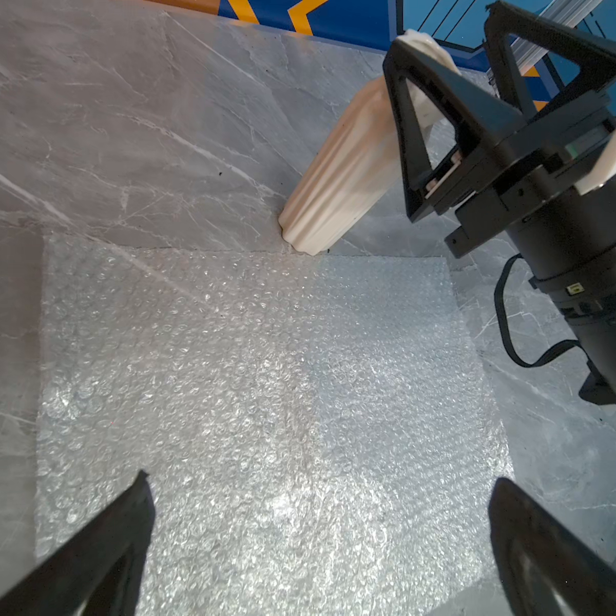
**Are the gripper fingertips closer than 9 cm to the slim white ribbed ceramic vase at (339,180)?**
no

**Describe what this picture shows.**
A black robotic gripper holds a cream-coloured ribbed vase beside a sheet of clear bubble wrap laid on a grey marbled surface.

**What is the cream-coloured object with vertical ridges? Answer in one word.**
Vase

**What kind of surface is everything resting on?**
A grey marbled surface

